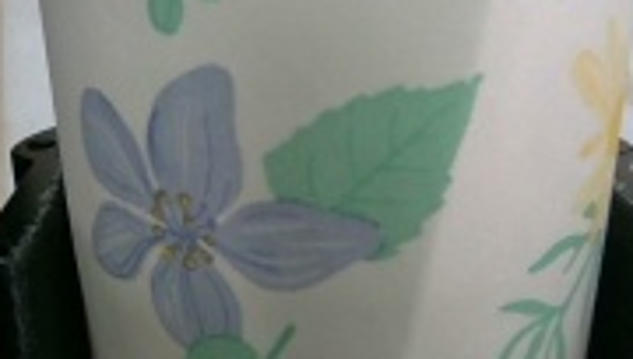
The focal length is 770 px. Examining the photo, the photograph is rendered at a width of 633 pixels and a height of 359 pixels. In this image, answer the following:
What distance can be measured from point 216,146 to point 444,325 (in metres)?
0.03

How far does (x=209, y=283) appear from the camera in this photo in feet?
0.23

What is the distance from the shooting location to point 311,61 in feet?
0.20

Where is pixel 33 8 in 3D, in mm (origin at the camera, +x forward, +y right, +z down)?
(216, -81, -49)

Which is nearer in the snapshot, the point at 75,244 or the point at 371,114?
the point at 371,114

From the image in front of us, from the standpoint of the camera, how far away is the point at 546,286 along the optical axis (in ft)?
0.25

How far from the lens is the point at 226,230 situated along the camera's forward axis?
0.07m

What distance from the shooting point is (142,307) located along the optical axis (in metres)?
0.07

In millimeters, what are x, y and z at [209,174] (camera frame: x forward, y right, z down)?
(66, -9, 0)

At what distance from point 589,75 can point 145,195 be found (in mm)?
41

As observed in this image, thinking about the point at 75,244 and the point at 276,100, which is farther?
the point at 75,244

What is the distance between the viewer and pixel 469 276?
0.07m

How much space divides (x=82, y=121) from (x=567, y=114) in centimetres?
4.4

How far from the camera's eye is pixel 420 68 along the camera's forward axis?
0.06 m

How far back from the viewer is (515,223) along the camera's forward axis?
2.77 inches

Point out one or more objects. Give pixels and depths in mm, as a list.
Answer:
- cup wall (335, 181): 65 mm
